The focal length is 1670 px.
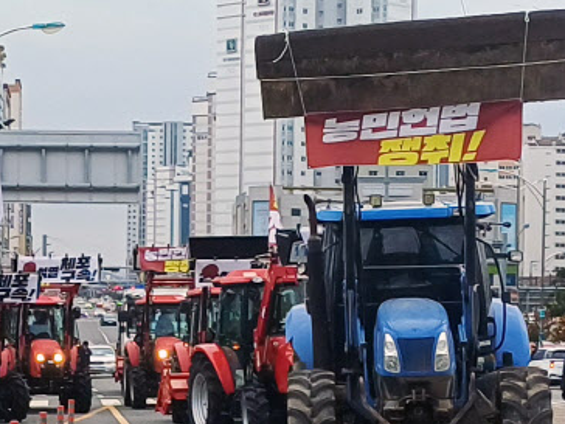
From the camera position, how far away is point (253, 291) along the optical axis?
23.5m

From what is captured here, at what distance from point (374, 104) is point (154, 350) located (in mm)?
23320

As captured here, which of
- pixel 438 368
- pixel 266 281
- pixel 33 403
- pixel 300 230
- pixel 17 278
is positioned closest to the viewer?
pixel 438 368

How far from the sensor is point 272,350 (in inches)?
857

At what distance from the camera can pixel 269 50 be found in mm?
14185

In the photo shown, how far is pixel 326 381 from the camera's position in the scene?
14244 mm

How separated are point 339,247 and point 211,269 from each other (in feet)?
42.1

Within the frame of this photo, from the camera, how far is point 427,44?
14043 mm

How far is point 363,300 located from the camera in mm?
15016

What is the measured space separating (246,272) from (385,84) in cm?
1017

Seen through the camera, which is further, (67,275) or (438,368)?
(67,275)

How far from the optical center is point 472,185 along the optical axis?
14587mm

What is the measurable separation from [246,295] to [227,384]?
137 centimetres

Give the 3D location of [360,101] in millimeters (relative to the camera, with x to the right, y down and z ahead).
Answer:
(650, -915, 13983)

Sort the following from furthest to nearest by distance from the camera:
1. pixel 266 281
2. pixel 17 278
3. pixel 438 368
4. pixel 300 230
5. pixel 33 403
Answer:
pixel 33 403 > pixel 17 278 > pixel 266 281 > pixel 300 230 > pixel 438 368

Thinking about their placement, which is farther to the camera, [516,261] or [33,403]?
[33,403]

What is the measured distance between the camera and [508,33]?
14.0 meters

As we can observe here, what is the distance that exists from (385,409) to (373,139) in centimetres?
228

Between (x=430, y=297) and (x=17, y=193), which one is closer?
(x=430, y=297)

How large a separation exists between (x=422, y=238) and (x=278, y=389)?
6.72 m

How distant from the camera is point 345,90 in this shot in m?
14.0

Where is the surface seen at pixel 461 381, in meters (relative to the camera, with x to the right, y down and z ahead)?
(1.54, 1.45, 14.46)

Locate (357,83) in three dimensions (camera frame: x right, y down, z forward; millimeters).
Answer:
(626, -1073, 14023)
